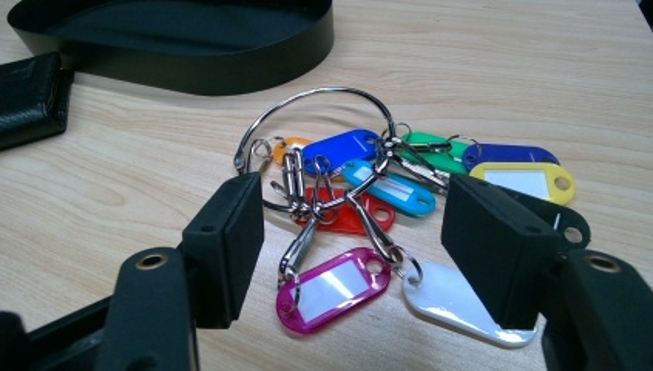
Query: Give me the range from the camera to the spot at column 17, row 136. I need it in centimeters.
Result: About 20.5 cm from the camera.
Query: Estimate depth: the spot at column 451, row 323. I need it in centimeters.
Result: It's about 12.0 cm away.
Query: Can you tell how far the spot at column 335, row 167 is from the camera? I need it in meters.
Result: Maybe 0.166 m.
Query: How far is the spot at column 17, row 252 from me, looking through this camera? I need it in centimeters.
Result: It's 15.6 cm away.
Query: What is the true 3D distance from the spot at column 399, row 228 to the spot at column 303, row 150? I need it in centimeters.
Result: Close to 6.2 cm.
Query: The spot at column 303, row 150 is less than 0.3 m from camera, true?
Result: yes
